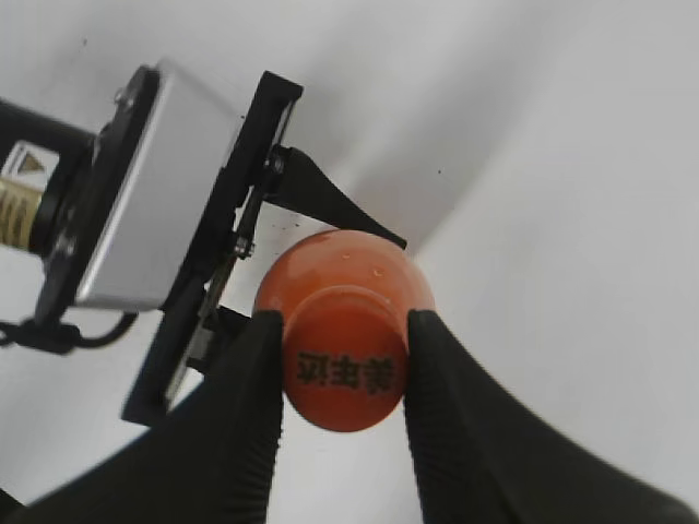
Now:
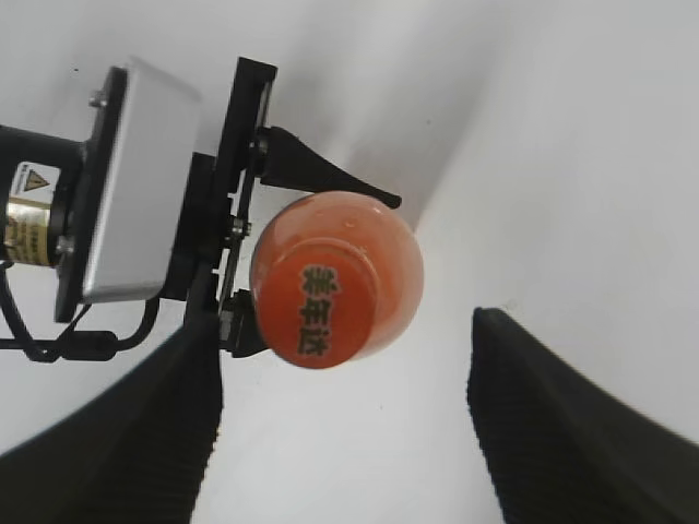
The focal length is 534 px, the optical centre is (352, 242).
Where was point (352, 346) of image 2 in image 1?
moved
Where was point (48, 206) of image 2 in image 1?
[41, 193]
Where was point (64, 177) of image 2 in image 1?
[63, 165]
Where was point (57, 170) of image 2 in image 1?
[56, 157]
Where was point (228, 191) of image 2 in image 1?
[235, 206]
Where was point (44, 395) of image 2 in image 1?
out of view
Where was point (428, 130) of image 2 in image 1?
[439, 171]
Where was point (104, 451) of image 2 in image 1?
on the gripper
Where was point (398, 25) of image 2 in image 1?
[427, 61]
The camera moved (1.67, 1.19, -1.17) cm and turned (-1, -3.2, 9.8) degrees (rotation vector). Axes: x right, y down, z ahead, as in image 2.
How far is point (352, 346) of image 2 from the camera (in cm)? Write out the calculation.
Same point in image 1: it moved, so can't triangulate
Depth ≈ 13.9 cm
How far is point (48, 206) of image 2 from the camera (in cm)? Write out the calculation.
Same point in image 1: (41, 193)
Lens distortion: small
Corrected for the turn = (41, 193) rotated by (1, 3.2, -9.8) degrees = (75, 235)
Parallax in y = 235 - 206 = 29 px
Pixels from centre = 235 - 242 = -7 px
Depth = (focal length · move down - pixels from centre · move ahead) / parallax = (534 · 1.19 - (-7) · (-1.17)) / 29 = (635.46 - 8.19) / 29 = 627.27 / 29 = 21.6 cm
